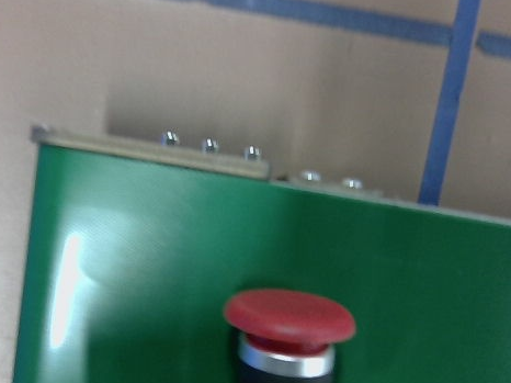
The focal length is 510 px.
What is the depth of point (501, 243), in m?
0.176
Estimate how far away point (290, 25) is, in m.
0.233
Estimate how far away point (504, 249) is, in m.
0.176
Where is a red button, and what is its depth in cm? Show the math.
Position in the image: (287, 322)
Edges: (225, 315), (354, 329)
Apparent size = sqrt((354 - 225)^2 + (329 - 315)^2) = 130 px
Physical size: about 4.4 cm
Depth = focal length * physical size / apparent size = 510 * 4.4 / 130 = 17.3 cm
